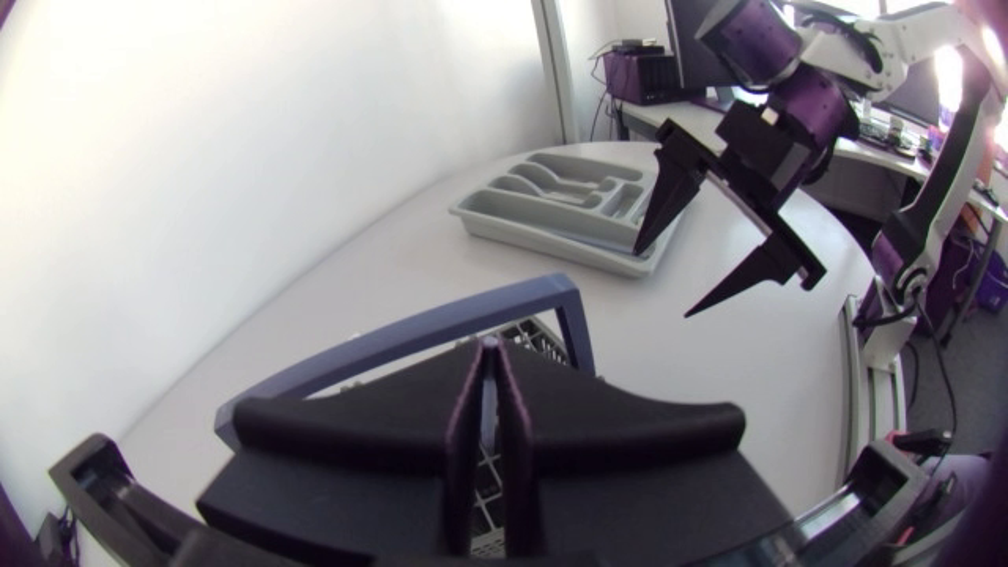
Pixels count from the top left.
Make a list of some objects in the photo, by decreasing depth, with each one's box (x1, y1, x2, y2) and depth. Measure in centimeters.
- black computer monitor: [665, 0, 737, 102], 93.5 cm
- gray cutlery tray: [449, 153, 679, 277], 53.5 cm

